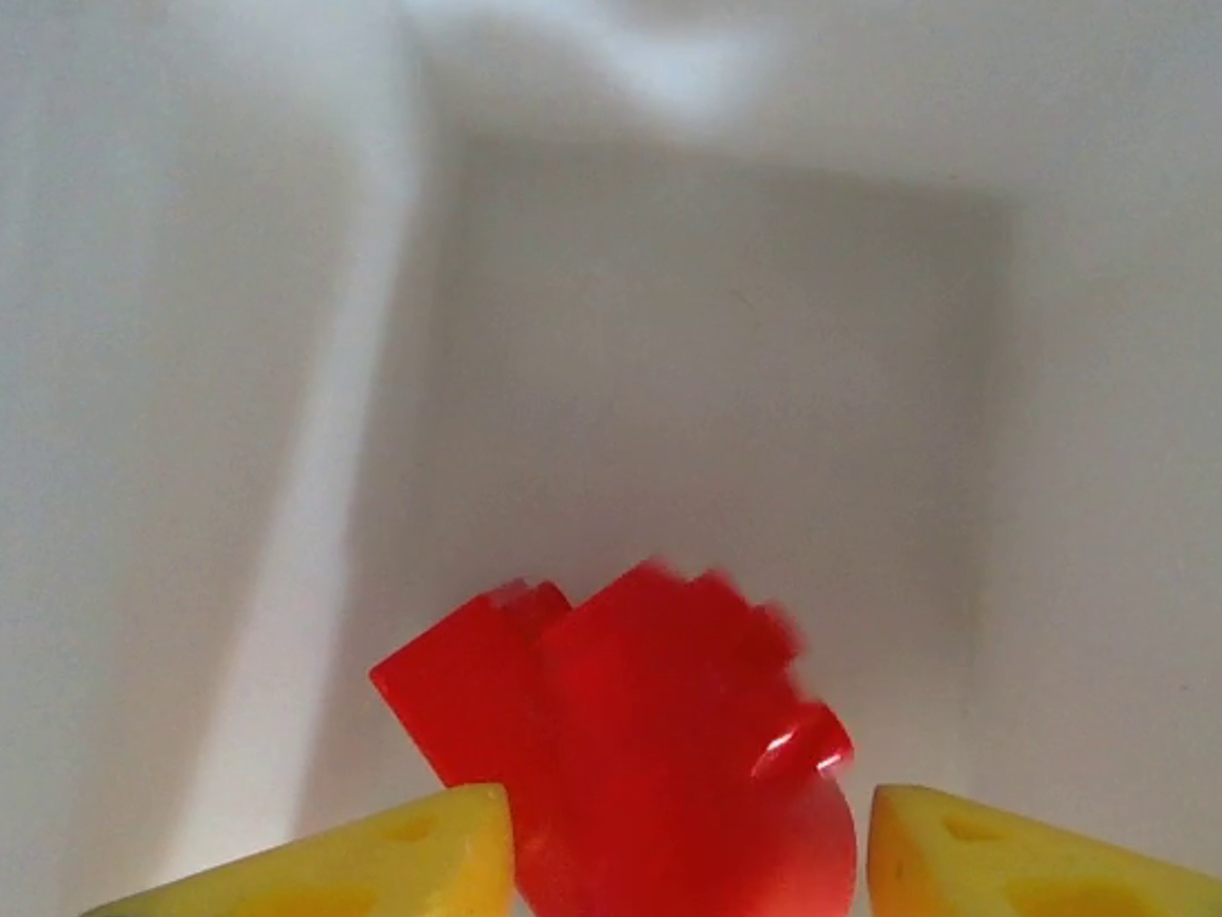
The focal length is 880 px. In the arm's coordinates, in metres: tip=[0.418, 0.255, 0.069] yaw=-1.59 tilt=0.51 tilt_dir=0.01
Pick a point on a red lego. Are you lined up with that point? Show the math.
Red lego: pixel (667, 766)
Where the gripper would land: (691, 807)
Gap right in the image ≈ -0.002 m
Gap up in the image ≈ 0.004 m
Image right, in the arm's axes = (cos(yaw), sin(yaw)) = (cos(-1.59), sin(-1.59)) = (-0.019, -1.000)
Image up, in the arm's axes = (-sin(yaw), cos(yaw)) = (1.000, -0.019)
Move = gap right × image right + gap up × image up = -0.002 × (-0.019, -1.000) + 0.004 × (1.000, -0.019) = (0.004, 0.002) m
Target = tip + move = (0.418, 0.255) + (0.004, 0.002) = (0.422, 0.257) m
Length of the move = √(0.004² + 0.002²) = 0.004 m
Lined up (within 0.02 m)? 0.004 < 0.02, so yes
